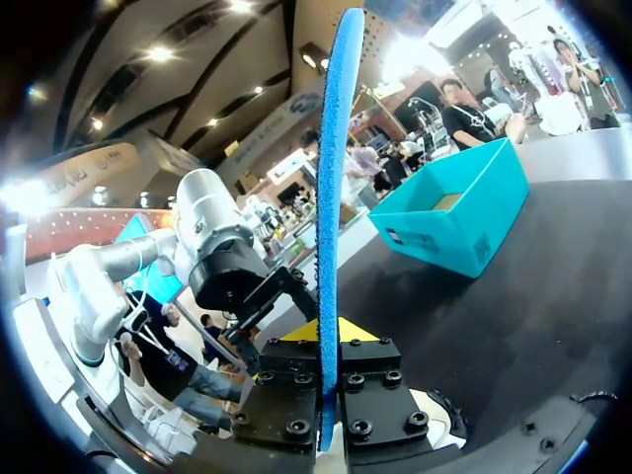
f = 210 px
How far away from the viewer does the spot at x=368, y=105 sit?

Roughly 516.4 cm

Which one's further back, the spot at x=484, y=202 or the insole at x=327, y=198?

The spot at x=484, y=202

Of the spot at x=456, y=286 and the spot at x=263, y=175, which one is farther from the camera?

The spot at x=263, y=175

Need to know the nearer one: the spot at x=351, y=333 or the spot at x=309, y=92.

The spot at x=351, y=333

how far is it the insole at x=327, y=198 to the spot at x=351, y=333

Roughly 6.6 cm

Depth of the spot at x=430, y=190 from the viewer?

Roughly 64.6 cm

Please estimate how far the spot at x=430, y=190 lies from the spot at x=263, y=175.

Roughly 662.7 cm

